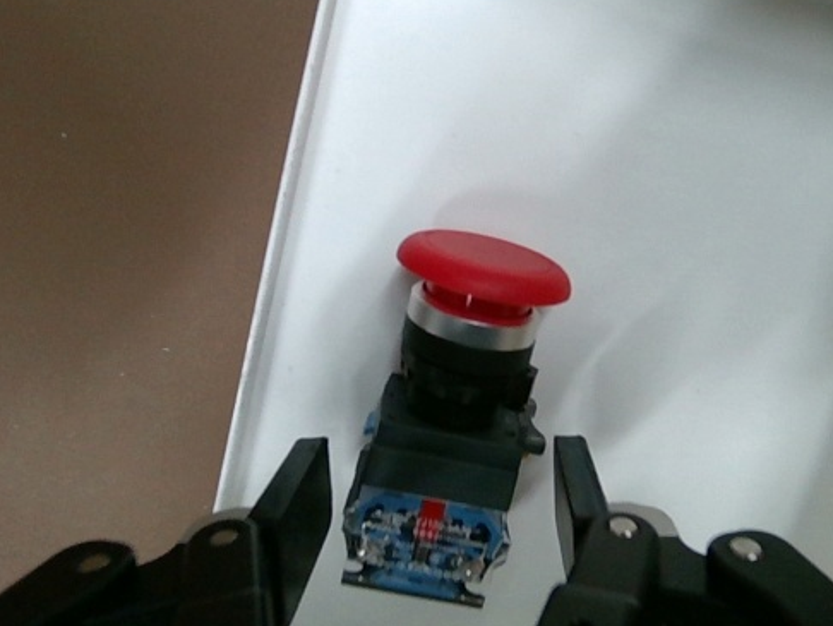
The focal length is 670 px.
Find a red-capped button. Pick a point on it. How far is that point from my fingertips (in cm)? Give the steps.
Where the fingertips would meet: pixel (440, 469), depth ≈ 16.4 cm
Red-capped button: pixel (482, 276), depth ≈ 13.7 cm
Forward = object depth - fingertip depth = 13.7 - 16.4 = -2.7 cm
Right of the fingertips ≈ 1.1 cm
Down from the fingertips ≈ -5.0 cm
Distance = √(forward² + right² + down²) = √((-2.7)² + 1.1² + (-5.0)²) = 5.8 cm
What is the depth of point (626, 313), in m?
0.166
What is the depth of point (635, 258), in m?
0.163
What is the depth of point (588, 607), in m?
0.087
